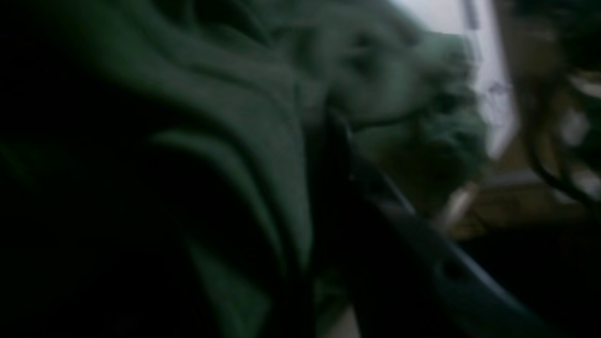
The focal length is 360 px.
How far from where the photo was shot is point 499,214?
92.9cm

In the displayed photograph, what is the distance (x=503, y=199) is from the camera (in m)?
0.91

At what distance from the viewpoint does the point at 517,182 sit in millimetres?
874

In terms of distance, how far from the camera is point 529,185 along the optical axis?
0.86m

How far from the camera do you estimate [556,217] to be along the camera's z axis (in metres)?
0.86
